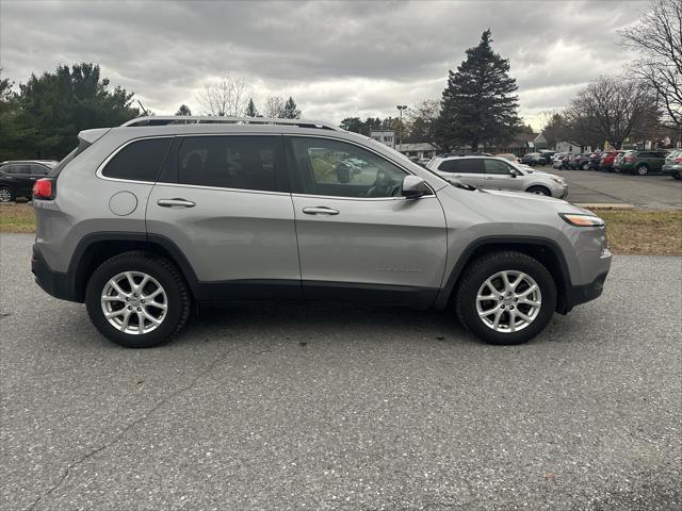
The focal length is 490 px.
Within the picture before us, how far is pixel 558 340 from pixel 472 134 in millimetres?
60514

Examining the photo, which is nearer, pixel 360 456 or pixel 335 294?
pixel 360 456

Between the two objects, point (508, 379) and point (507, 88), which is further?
point (507, 88)

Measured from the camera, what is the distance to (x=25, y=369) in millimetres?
3596

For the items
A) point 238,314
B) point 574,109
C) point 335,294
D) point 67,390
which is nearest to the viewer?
point 67,390

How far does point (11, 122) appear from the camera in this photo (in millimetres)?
33875

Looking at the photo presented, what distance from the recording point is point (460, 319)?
3.96 m

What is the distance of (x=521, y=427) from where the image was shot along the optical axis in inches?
111

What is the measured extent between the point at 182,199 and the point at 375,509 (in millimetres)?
2593

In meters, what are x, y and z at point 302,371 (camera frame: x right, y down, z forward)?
(-0.28, 0.83, 3.54)

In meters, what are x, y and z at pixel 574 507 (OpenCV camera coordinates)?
(1.05, 1.13, 2.22)

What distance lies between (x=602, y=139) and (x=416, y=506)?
8233 cm

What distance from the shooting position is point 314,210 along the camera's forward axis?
12.2 feet

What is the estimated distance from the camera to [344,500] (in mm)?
2248

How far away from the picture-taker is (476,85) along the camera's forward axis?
60.7 metres

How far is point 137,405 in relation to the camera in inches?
121

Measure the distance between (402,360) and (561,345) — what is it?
4.46 feet

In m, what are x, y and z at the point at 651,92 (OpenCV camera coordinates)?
(26.38, -13.89, 41.91)

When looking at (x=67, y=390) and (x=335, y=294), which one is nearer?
(x=67, y=390)

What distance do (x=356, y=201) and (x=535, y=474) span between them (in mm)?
2186

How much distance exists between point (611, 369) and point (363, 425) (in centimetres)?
195

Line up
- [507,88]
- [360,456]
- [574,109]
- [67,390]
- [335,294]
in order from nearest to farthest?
[360,456], [67,390], [335,294], [507,88], [574,109]

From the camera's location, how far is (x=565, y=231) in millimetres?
3848
